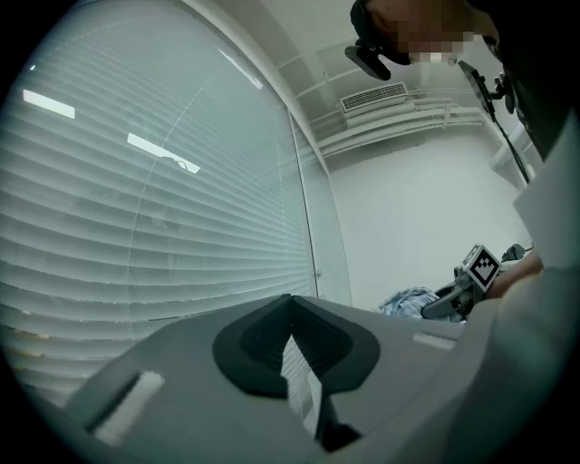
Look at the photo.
> What distance separates the point at (225,292) from the camera?
about 223 mm
> What's the depth to the point at (314,141)?
about 1566 mm
> Camera-to-point at (271,171) range?
about 463 mm
> Kindly provide the distance between the point at (271,171) and the point at (314,141).
about 1499 mm
> Is the distance from the camera to the point at (199,252) smaller than the distance from the camera to the point at (230,222)? Write 1 for yes and 0 for no.
1
